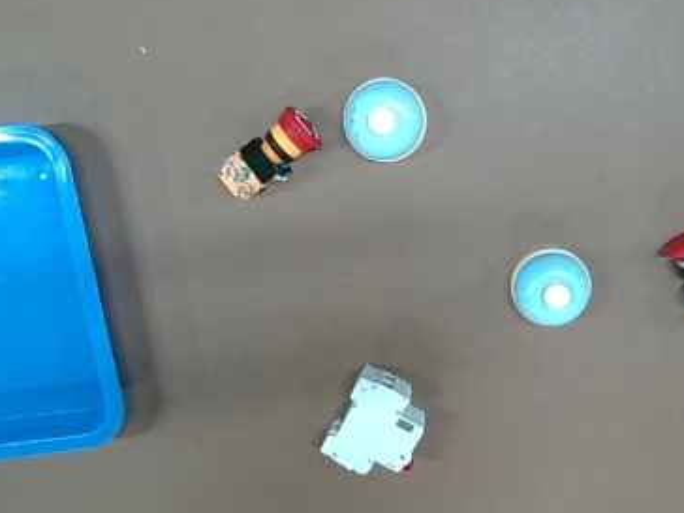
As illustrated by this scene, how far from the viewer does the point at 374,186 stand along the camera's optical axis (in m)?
0.58

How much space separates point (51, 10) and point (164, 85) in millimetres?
100

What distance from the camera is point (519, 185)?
1.854 ft

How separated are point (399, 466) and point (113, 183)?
0.32 metres

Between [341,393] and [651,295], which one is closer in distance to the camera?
[651,295]

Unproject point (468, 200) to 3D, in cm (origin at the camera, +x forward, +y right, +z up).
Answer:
(57.4, 10.1, 4.5)

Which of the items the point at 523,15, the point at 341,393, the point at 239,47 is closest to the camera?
the point at 523,15

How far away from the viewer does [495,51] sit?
55.0 centimetres

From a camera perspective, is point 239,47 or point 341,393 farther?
point 341,393

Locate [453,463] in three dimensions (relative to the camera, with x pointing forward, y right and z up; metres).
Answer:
(0.616, 0.096, -0.179)

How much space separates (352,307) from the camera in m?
0.60

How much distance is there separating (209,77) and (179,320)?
199mm

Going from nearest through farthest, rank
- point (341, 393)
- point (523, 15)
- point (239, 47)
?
1. point (523, 15)
2. point (239, 47)
3. point (341, 393)

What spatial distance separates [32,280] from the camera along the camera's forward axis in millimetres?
638

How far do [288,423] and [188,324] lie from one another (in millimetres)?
118

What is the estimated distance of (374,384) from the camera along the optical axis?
585mm

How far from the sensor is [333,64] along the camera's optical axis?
0.57 metres

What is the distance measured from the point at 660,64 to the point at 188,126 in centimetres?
37.0

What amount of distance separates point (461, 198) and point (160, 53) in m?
0.26

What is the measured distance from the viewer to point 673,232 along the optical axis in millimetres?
553

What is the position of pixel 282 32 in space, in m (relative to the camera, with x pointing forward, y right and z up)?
(0.572, -0.044, 0.171)

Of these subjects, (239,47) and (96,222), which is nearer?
(239,47)

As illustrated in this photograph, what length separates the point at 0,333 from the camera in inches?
25.66
